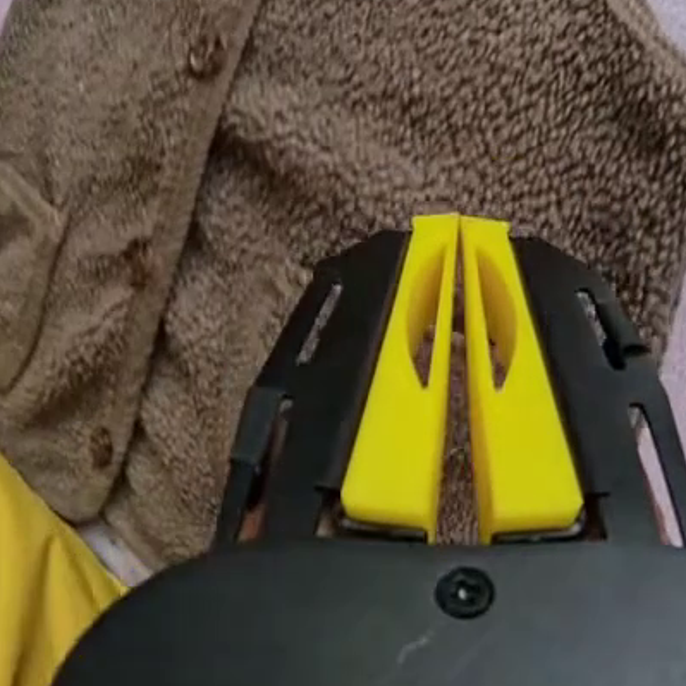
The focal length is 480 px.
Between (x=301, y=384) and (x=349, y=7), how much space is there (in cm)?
22.3

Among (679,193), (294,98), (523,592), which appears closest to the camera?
(523,592)

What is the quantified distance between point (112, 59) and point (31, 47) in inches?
4.53

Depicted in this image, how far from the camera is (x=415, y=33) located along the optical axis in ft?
0.67

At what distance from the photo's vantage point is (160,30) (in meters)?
0.24

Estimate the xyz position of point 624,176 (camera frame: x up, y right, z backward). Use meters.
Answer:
(0.069, 0.122, -0.177)

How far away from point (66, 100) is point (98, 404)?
20.0 cm

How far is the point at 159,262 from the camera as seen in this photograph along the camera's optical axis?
0.25 metres

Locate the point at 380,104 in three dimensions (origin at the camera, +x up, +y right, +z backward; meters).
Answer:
(0.114, 0.015, -0.213)

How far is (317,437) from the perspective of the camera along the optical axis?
0.247ft

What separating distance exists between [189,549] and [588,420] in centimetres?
25.8

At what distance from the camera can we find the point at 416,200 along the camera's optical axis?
207 millimetres

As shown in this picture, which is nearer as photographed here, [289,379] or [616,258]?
[289,379]

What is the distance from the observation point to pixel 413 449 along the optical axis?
72mm

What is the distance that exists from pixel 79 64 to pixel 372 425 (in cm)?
34.8

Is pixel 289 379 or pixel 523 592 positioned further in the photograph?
pixel 289 379

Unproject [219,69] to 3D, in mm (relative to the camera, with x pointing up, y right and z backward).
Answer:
(136, -70, -222)

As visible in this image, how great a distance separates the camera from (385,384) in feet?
0.26

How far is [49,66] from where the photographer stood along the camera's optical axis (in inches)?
11.67

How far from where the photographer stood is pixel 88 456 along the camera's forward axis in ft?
0.95

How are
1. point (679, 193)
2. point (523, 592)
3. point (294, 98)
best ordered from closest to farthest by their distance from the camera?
point (523, 592), point (679, 193), point (294, 98)

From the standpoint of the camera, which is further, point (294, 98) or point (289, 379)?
point (294, 98)

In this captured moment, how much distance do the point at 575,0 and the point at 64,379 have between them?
0.35 metres
